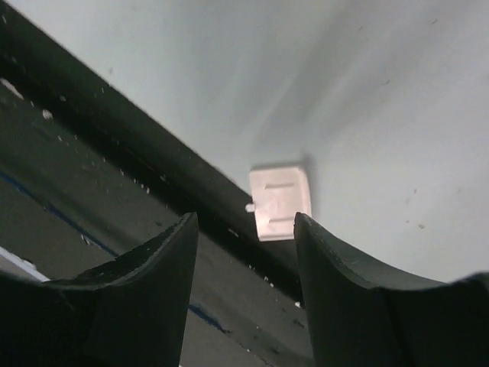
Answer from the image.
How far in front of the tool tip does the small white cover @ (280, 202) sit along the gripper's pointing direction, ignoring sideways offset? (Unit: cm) About 3.1 cm.
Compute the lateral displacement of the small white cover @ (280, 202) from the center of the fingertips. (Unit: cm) Right: 2.2 cm.
